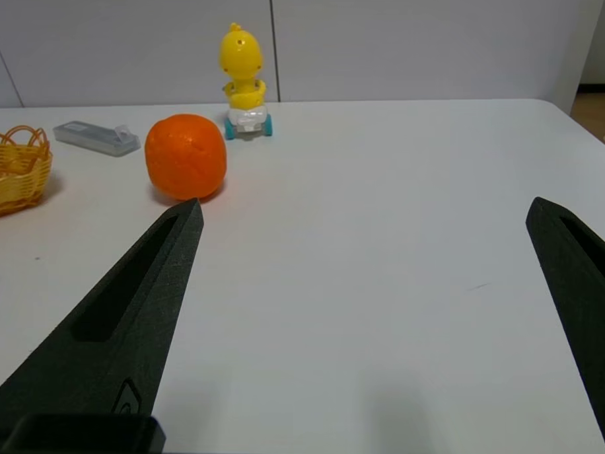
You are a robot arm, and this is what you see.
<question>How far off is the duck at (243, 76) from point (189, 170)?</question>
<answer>17.1 cm</answer>
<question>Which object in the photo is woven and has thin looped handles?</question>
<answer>A small basket</answer>
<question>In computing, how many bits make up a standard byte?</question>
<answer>Eight bits</answer>
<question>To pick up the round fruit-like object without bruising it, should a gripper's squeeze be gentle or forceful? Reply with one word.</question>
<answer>Gentle</answer>
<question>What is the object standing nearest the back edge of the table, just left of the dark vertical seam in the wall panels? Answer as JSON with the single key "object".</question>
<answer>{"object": "toy duck"}</answer>
